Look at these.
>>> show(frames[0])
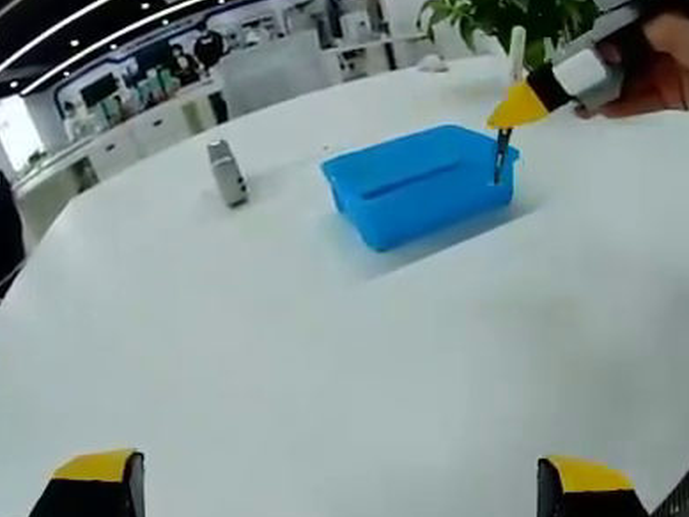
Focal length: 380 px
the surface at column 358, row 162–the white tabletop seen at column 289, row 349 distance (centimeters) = 22.1
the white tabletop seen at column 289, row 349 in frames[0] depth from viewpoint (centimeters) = 26.1
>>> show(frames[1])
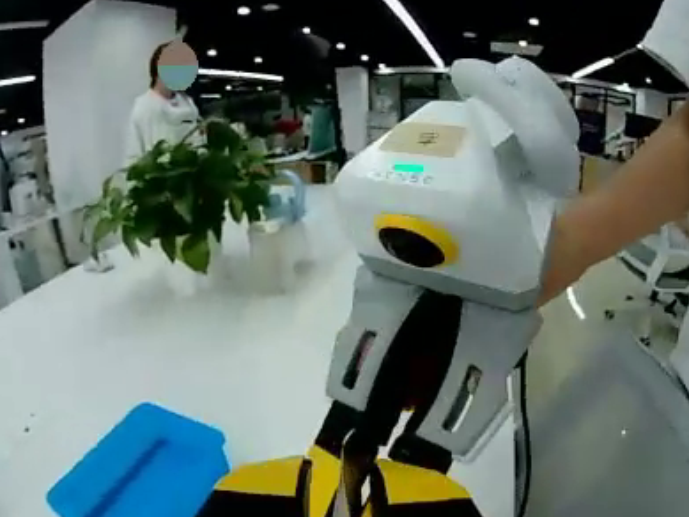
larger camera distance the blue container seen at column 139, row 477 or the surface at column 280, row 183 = surface at column 280, row 183
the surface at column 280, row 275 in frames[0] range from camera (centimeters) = 33.4
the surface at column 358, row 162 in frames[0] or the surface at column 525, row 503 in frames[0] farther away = surface at column 358, row 162 in frames[0]
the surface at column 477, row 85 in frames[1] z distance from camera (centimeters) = 9.7
